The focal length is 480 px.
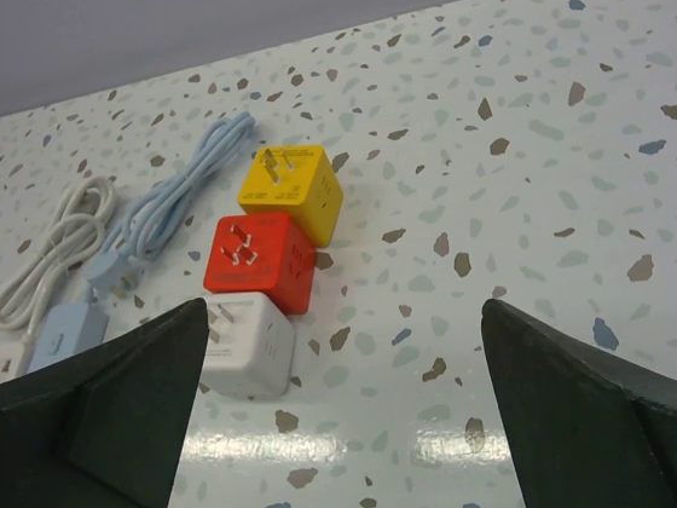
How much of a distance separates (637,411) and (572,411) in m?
0.022

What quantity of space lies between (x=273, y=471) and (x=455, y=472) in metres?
0.120

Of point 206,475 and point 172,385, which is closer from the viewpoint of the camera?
point 172,385

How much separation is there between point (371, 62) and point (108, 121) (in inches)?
13.44

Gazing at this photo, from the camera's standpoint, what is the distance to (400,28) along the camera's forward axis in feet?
1.667

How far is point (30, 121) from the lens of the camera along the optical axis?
66.1cm

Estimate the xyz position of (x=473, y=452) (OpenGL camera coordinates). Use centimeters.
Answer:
(8.2, -12.1, -28.6)

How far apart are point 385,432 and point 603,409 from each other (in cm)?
24.9

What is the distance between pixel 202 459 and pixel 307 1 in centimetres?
49.0

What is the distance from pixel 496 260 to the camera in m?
0.343

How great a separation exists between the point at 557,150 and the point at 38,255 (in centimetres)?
47.4

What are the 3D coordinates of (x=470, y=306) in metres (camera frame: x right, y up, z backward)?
(0.093, -0.037, -0.332)

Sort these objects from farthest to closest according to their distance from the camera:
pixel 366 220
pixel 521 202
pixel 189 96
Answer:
1. pixel 189 96
2. pixel 366 220
3. pixel 521 202

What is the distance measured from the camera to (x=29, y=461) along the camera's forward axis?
0.068 metres

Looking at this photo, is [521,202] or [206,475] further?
[521,202]

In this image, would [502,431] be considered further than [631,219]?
No

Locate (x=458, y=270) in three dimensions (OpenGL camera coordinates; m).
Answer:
(0.088, -0.012, -0.348)

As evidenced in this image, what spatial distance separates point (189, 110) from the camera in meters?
0.554

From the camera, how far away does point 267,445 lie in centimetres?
32.9

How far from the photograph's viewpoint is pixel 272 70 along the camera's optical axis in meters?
0.542

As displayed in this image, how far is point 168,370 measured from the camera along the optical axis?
0.391 feet

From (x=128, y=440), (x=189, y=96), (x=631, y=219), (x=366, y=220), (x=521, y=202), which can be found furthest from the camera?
(x=189, y=96)

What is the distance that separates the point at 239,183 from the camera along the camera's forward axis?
46.7 centimetres
